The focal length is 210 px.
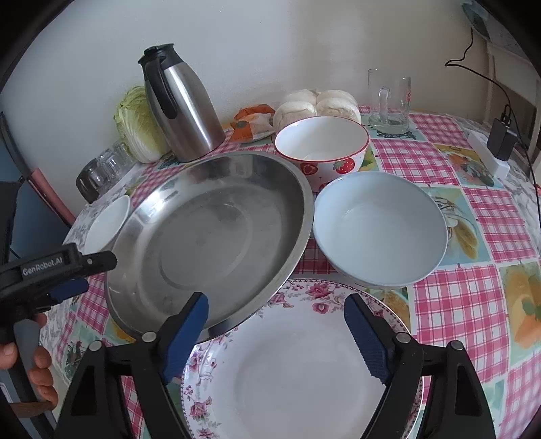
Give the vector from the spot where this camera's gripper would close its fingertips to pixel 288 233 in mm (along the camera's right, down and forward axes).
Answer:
(12, -41, 50)

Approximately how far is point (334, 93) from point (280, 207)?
0.255 meters

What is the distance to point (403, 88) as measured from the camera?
225 millimetres

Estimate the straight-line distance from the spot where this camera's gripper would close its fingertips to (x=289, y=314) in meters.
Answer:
0.045

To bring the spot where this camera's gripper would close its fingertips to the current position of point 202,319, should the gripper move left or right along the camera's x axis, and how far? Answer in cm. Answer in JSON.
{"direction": "left", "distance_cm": 3.9}

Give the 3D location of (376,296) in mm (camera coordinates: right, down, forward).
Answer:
(90, 51, 162)

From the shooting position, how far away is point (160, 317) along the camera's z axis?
0.511ft

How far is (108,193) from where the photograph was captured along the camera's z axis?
441mm

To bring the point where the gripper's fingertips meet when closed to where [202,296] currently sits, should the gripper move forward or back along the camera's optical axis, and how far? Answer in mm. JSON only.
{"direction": "back", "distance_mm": 26}

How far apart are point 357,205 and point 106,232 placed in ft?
1.256

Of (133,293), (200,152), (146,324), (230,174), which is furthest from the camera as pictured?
(200,152)

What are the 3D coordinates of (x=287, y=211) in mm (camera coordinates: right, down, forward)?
(12, -25, 192)

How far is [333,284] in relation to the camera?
0.484 feet

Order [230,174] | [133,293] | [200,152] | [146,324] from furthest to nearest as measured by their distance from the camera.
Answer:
[200,152] → [230,174] → [133,293] → [146,324]

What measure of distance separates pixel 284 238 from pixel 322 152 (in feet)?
0.546

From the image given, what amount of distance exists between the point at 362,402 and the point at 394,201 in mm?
175

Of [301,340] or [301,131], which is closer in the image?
[301,340]

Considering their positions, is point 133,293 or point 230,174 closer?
point 133,293

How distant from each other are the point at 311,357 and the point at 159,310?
14.0 centimetres

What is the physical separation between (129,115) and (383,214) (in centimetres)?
52.5

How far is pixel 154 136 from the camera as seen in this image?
39.5cm

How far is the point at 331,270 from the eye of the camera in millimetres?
187

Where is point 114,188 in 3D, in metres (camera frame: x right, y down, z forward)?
(-0.450, -0.140, 0.446)

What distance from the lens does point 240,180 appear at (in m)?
0.244

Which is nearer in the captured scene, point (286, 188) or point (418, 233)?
point (418, 233)

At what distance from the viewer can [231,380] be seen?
0.140m

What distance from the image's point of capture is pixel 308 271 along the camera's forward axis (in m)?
0.192
